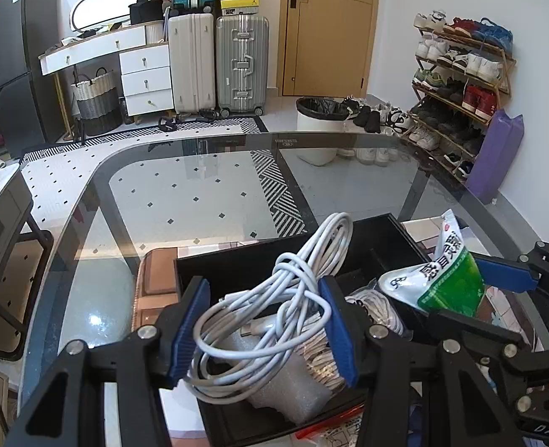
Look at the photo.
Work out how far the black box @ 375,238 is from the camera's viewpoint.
8.4 inches, roughly.
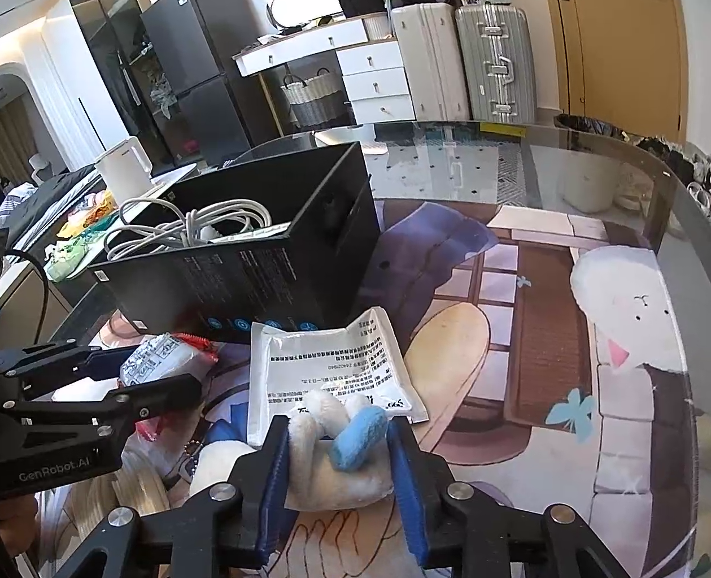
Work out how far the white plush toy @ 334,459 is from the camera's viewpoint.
4.0 inches, roughly.
